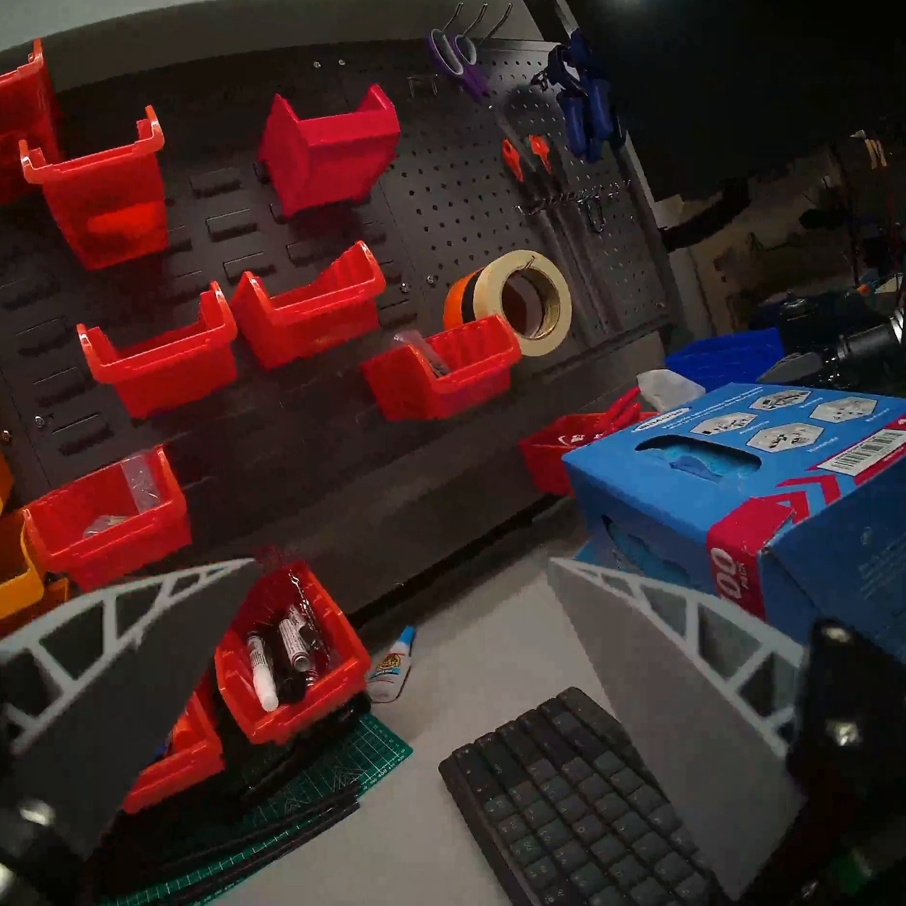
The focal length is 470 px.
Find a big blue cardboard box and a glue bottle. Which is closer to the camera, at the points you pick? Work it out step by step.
Big blue cardboard box: pixel (801, 506), depth ≈ 19.2 cm
Glue bottle: pixel (385, 681), depth ≈ 46.1 cm
Comparison: 19.2 < 46.1
Closer: big blue cardboard box
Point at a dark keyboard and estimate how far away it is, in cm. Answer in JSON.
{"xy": [578, 831], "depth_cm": 23.8}
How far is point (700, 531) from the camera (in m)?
0.223
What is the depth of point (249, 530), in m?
0.489
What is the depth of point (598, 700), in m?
0.356
